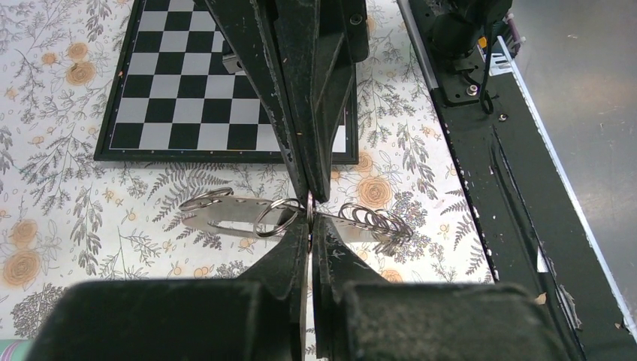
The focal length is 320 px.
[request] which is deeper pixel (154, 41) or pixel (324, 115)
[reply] pixel (154, 41)
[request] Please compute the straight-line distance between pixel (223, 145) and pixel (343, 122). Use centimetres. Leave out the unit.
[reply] 15.0
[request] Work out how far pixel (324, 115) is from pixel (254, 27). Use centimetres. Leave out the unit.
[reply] 5.0
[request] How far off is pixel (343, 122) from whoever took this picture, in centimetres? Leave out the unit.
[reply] 40.2
